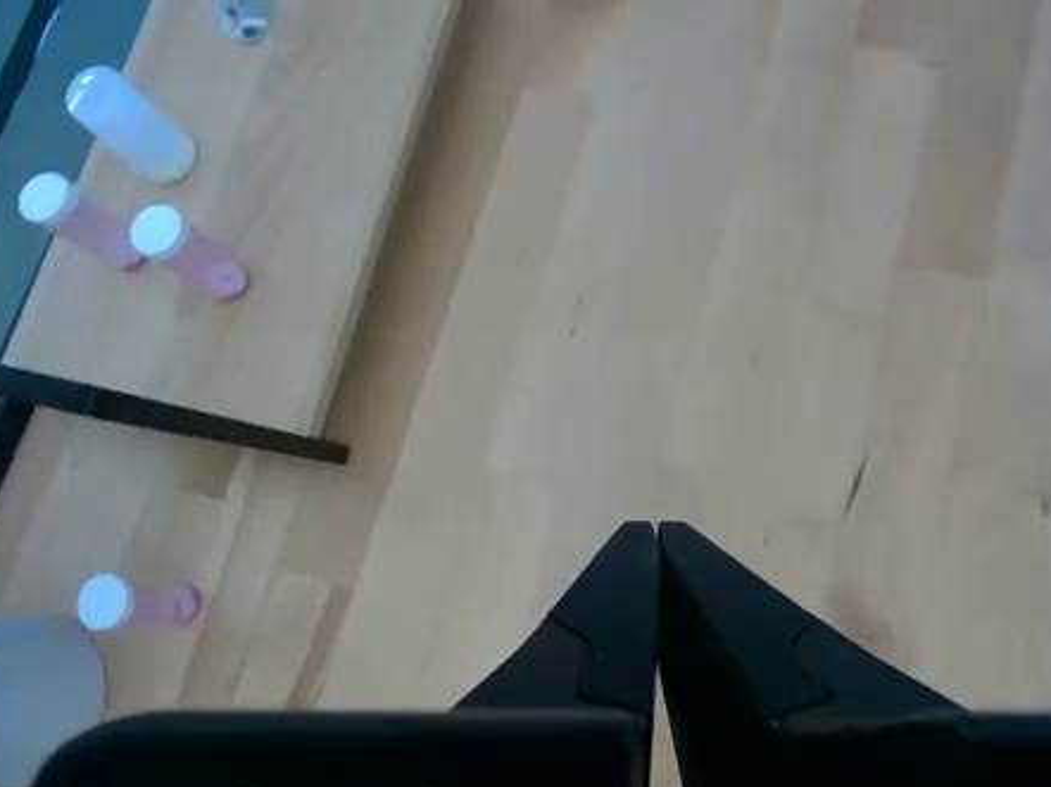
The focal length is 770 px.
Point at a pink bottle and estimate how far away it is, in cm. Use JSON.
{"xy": [162, 236], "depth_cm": 36.1}
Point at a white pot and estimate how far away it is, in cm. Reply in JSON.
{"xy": [32, 655], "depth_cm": 39.0}
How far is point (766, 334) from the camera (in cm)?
41.5
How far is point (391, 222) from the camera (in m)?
0.467
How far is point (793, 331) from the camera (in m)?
0.413
